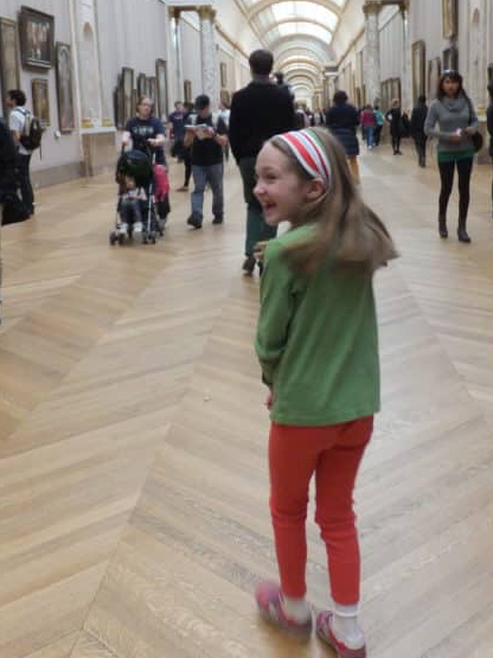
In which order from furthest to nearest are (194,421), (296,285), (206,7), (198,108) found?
(206,7) > (198,108) > (194,421) > (296,285)

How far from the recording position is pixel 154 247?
25.6 ft

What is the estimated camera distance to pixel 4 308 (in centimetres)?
555

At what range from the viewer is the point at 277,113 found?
5383mm

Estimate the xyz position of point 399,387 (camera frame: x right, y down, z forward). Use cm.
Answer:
(79, 29, 375)

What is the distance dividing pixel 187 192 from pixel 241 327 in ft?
27.0

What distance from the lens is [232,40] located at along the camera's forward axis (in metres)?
45.2

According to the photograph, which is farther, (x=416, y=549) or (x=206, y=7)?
(x=206, y=7)

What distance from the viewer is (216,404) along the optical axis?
364 centimetres

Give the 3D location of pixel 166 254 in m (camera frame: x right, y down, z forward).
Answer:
(-0.81, -0.77, 7.39)

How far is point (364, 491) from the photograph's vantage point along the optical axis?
2.82 m

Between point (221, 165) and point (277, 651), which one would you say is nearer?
point (277, 651)

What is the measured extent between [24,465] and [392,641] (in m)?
1.72

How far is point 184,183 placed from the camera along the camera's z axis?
13330 millimetres

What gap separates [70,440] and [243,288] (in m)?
2.77

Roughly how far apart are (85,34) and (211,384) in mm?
15525

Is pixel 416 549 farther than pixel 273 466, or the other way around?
pixel 416 549

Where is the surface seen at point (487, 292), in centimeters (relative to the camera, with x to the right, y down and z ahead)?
(183, -28, 541)

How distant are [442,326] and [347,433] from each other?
2987 millimetres

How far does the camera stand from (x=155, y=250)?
24.9 ft

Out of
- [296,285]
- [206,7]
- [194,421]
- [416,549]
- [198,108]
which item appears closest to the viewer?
[296,285]

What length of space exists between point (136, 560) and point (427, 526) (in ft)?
3.23

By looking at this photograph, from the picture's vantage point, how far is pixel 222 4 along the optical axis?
38036mm
